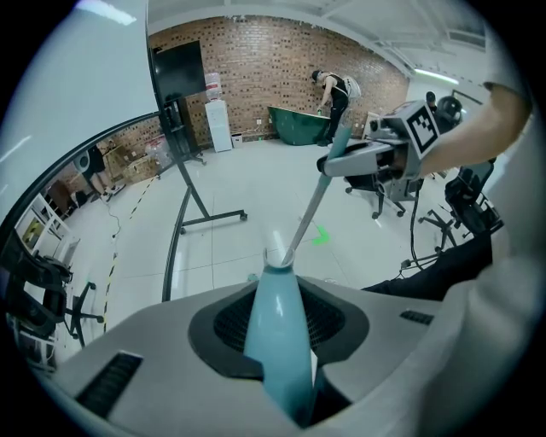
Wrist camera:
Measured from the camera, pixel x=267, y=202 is 114.2 centimeters away.
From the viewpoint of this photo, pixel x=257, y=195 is 121.1 centimeters away.
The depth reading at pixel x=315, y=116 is 179.0 centimeters.
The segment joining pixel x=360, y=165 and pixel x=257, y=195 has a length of 111.1 centimeters.
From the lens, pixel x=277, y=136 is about 238.3 centimeters away.
